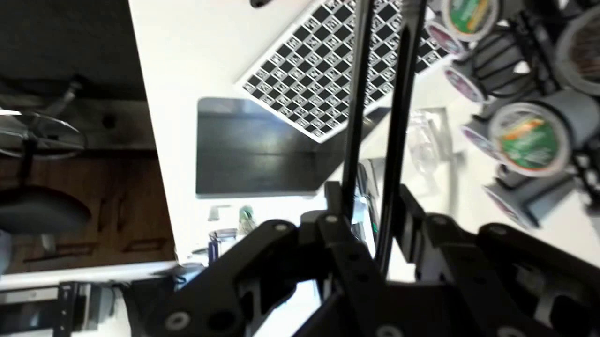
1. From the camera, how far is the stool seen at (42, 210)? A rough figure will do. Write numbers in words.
One hundred twenty-seven centimetres.
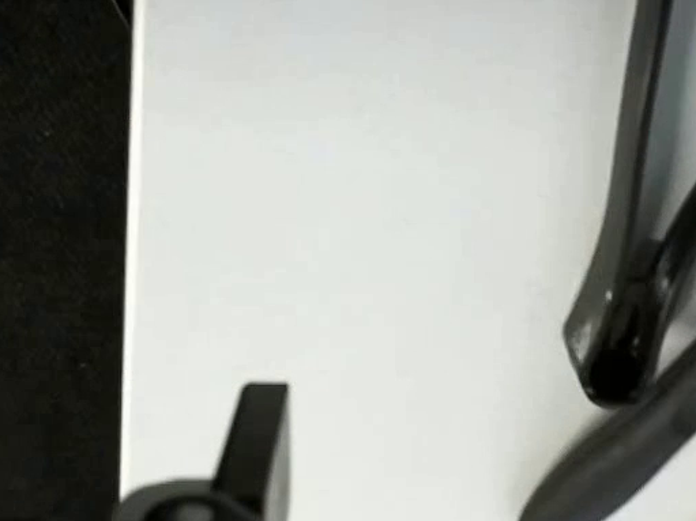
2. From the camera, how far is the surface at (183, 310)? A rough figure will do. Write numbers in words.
Thirty centimetres.
